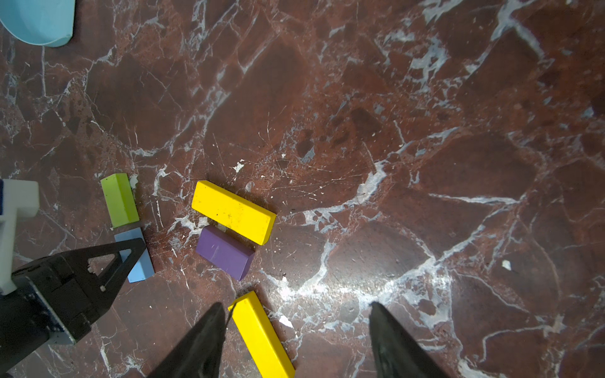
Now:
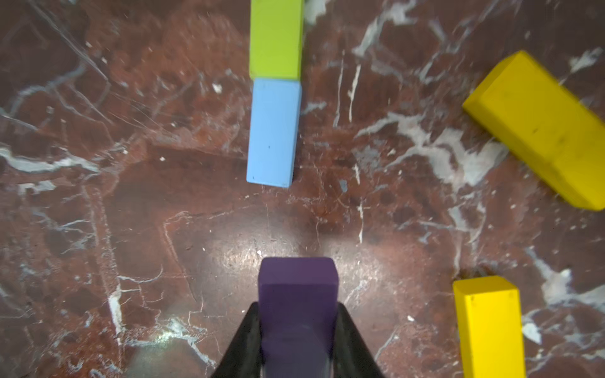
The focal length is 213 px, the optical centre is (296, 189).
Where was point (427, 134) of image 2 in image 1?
[193, 223]
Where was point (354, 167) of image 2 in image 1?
[172, 249]
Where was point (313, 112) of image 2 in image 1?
[148, 227]
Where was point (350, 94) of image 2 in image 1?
[158, 214]
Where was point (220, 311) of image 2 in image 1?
[145, 346]
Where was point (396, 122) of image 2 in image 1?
[179, 221]
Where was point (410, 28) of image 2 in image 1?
[169, 177]
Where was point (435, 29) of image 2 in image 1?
[178, 174]
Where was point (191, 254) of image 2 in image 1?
[125, 316]
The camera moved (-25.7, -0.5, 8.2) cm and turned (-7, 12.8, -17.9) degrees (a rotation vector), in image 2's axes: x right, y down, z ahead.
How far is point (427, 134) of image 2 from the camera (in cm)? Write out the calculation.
Match in image 1: (193, 223)
Lens distortion: small
With the camera's turn undone = (193, 223) rotated by (7, -12.8, 17.9) degrees = (125, 154)
Parallax in x = 125 − 427 = -302 px
Pixels from centre = 125 − 296 = -171 px
Depth = (focal length × move right − pixels from centre × move ahead) ÷ parallax = (213 × (-25.7) − (-171) × 8.2) ÷ (-302) = (-5474.1 − (-1402.2)) ÷ (-302) = -4071.9 ÷ (-302) = 13.5 cm
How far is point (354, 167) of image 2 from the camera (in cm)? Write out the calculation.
Match in image 1: (172, 249)
Lens distortion: small
With the camera's turn undone = (172, 249) rotated by (7, -12.8, 17.9) degrees = (90, 175)
Parallax in x = 90 − 354 = -264 px
Pixels from centre = 90 − 296 = -206 px
Depth = (focal length × move right − pixels from centre × move ahead) ÷ parallax = (213 × (-25.7) − (-206) × 8.2) ÷ (-264) = (-5474.1 − (-1689.2)) ÷ (-264) = -3784.9 ÷ (-264) = 14.3 cm
